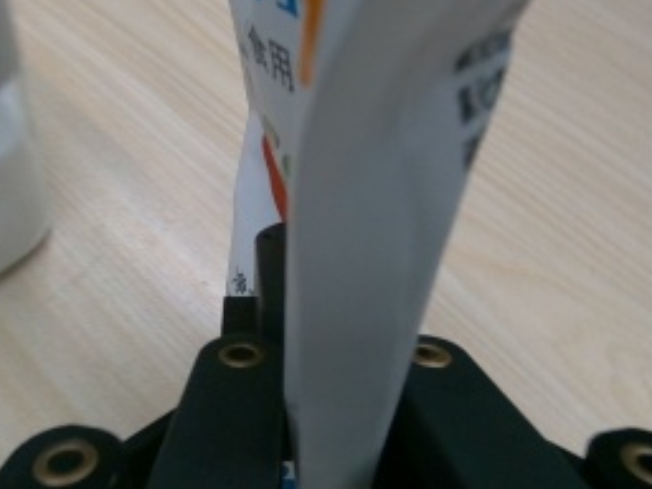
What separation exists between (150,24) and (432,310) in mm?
179

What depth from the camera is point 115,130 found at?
20.5cm

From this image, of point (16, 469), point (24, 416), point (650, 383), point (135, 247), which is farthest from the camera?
point (650, 383)

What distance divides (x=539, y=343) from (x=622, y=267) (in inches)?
2.42

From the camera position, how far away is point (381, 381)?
0.064m

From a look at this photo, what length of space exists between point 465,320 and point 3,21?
0.546ft

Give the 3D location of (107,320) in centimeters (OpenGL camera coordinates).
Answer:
(-6.7, -2.3, -16.3)

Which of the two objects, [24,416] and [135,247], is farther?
[135,247]

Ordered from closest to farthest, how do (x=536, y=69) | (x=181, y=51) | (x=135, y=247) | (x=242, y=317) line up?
1. (x=242, y=317)
2. (x=135, y=247)
3. (x=181, y=51)
4. (x=536, y=69)

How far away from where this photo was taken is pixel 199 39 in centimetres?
25.0

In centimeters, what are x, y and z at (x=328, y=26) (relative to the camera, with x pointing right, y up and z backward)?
(0.0, 1.7, -4.3)

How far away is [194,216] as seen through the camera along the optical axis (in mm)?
193

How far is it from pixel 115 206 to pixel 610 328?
18.5 cm

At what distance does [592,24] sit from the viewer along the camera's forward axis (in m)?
0.356

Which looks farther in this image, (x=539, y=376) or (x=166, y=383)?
(x=539, y=376)

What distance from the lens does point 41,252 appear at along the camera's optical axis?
16.8 cm

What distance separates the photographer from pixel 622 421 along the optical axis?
0.643 feet

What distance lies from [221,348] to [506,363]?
0.470 ft

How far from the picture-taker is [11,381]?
145mm

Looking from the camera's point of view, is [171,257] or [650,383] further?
[650,383]

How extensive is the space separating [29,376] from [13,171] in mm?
58

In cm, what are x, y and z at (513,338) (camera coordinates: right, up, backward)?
(6.4, -3.3, -20.3)

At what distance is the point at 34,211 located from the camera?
0.155 metres
